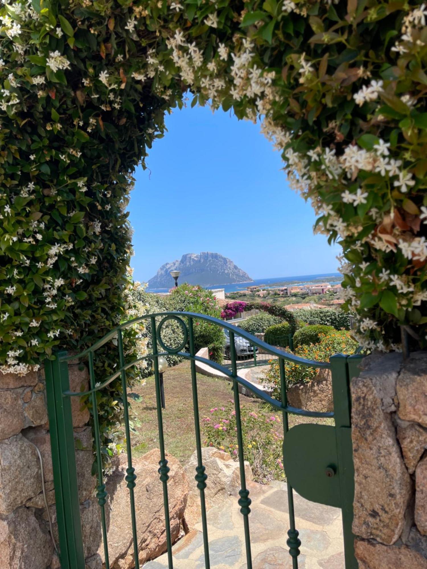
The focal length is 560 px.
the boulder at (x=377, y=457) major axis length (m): 0.474
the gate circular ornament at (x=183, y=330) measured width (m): 0.118
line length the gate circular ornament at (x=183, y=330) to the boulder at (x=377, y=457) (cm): 65.2
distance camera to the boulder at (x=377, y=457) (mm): 1428
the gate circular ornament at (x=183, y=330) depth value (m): 1.709
